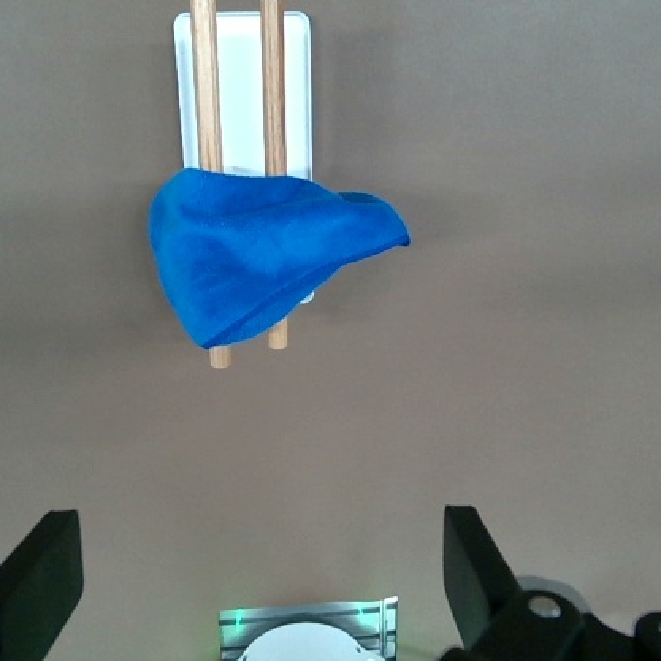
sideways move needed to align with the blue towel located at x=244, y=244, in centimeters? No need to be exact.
left 3 centimeters

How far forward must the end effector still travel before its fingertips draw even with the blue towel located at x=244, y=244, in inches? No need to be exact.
approximately 9 inches

